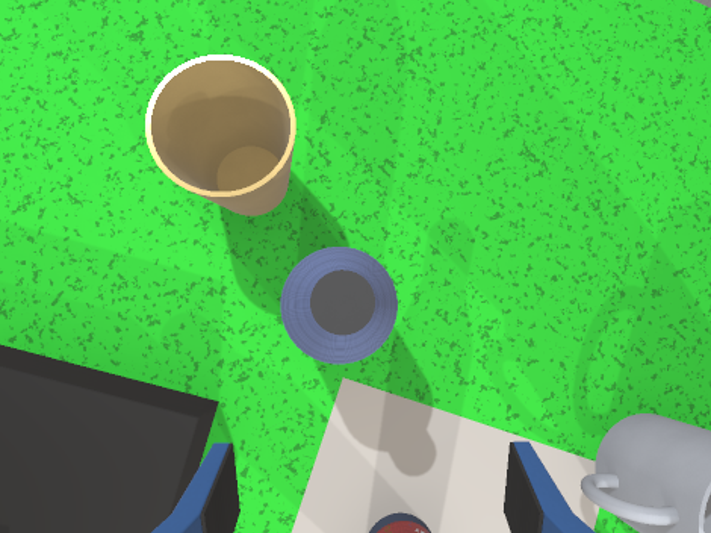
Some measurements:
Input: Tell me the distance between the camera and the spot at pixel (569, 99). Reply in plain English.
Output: From the viewpoint of this photo, the spot at pixel (569, 99) is 420mm away.
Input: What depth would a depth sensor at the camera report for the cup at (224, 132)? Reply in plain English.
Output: Measured from the camera, the cup at (224, 132) is 363mm away.
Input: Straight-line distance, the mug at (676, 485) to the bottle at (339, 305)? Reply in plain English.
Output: In the real scene, the mug at (676, 485) and the bottle at (339, 305) are separated by 253mm, point to point.
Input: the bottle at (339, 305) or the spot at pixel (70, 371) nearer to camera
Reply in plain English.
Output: Of the two, the bottle at (339, 305) and the spot at pixel (70, 371), the one nearest the camera is the bottle at (339, 305).
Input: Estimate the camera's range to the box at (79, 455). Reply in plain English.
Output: Measured from the camera, the box at (79, 455) is 311mm away.
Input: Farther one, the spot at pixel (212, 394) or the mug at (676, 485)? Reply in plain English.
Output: Between the spot at pixel (212, 394) and the mug at (676, 485), the greater distance from the camera belongs to the spot at pixel (212, 394).
